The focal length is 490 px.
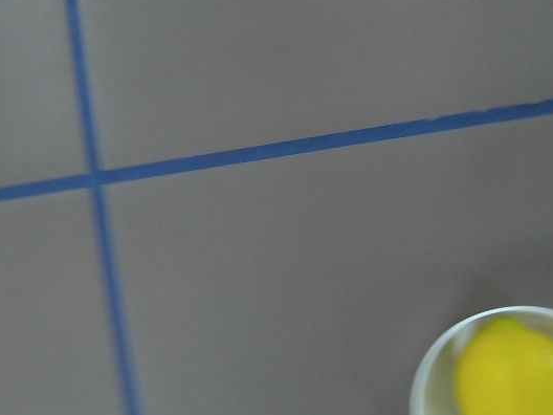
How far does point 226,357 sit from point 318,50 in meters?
0.20

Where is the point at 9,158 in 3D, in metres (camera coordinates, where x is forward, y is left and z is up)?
(0.338, 0.180, 0.033)

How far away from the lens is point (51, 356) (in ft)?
1.07

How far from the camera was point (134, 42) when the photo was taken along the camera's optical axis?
33.0 centimetres

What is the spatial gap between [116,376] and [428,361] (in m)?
0.20

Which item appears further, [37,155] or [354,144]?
[37,155]

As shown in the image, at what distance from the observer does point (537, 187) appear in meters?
0.29

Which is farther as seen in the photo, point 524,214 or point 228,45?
point 228,45

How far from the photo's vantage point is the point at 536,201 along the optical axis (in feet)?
0.95

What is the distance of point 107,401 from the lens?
0.32 m

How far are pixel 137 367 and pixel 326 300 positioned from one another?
0.423 feet

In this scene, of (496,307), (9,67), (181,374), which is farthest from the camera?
(9,67)

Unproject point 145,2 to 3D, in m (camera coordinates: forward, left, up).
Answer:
(0.330, 0.088, 0.138)

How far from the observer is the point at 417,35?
304 mm

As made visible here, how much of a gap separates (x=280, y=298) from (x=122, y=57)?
19.2 centimetres

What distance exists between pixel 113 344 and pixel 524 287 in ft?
0.85

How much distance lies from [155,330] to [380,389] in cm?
14.6

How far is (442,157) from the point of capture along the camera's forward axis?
29.8 centimetres

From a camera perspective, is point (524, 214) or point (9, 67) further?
point (9, 67)

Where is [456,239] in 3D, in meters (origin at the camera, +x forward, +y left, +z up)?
(0.294, -0.110, -0.020)

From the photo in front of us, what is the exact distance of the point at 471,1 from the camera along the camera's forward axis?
301 mm

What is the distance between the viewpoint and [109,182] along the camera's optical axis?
0.33 m

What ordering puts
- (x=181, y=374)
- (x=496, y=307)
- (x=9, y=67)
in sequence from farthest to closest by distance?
1. (x=9, y=67)
2. (x=181, y=374)
3. (x=496, y=307)
